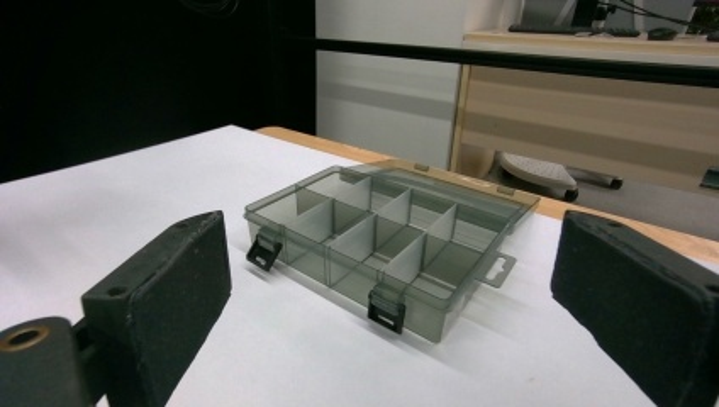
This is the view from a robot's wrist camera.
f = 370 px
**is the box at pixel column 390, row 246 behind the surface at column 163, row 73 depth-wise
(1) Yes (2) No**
2

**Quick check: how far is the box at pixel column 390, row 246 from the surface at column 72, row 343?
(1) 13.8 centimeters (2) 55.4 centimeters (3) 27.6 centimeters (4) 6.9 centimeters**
3

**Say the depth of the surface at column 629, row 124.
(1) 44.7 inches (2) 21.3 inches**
1

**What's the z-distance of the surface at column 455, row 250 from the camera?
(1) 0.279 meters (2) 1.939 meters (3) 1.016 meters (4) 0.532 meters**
1

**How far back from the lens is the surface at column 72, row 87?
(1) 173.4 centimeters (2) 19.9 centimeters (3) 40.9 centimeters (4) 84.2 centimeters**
4

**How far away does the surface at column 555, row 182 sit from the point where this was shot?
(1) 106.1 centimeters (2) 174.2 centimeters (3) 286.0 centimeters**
2

